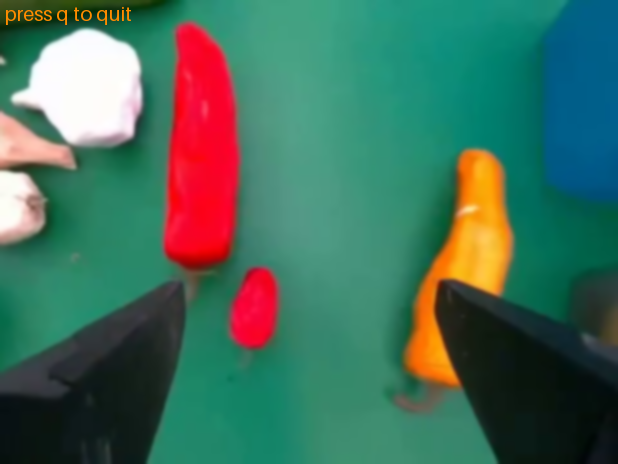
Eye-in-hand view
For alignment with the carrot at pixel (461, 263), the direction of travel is right.
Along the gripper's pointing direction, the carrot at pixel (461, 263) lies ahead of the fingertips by 3.4 inches.
